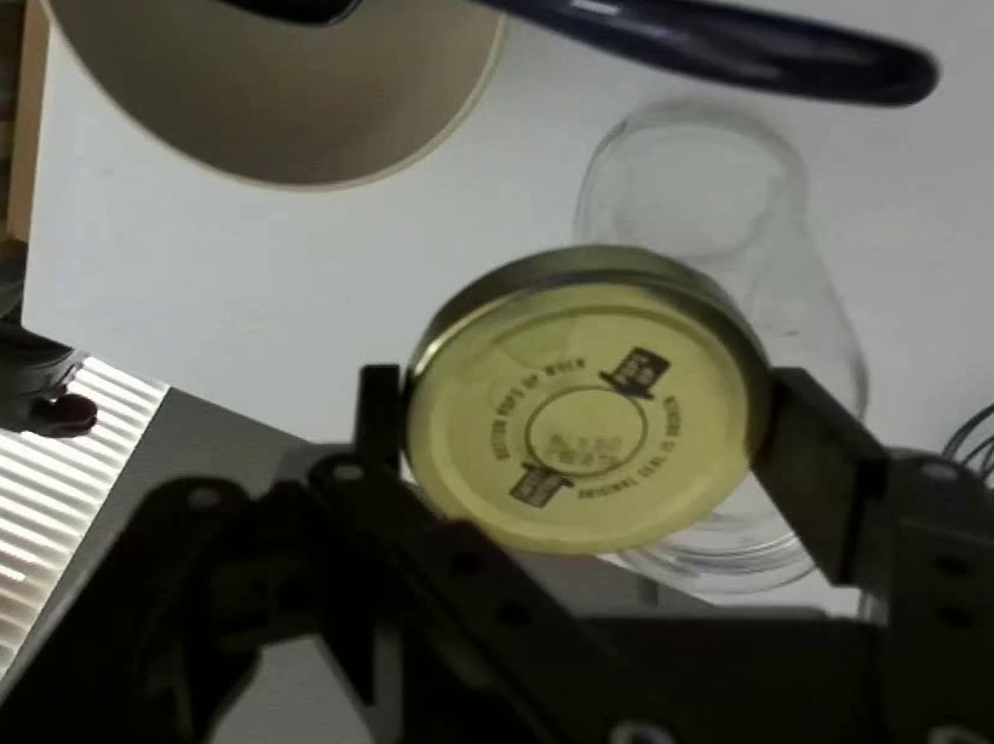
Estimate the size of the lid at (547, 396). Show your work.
Real size ~ 6.2 cm
Endpoints: (408, 389), (766, 409)
Size in pixels = sqrt((766 - 408)**2 + (409 - 389)**2) = 359 px
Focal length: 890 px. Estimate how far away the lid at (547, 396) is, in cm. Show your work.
Depth = focal length * real size / size in pixels = 890 * 6.2 / 359 = 15.4 cm
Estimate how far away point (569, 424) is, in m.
0.154
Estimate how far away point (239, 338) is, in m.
0.452
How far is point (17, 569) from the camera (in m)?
0.813
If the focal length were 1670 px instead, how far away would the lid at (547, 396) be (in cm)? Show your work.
Depth = focal length * real size / size in pixels = 1670 * 6.2 / 359 = 28.8 cm
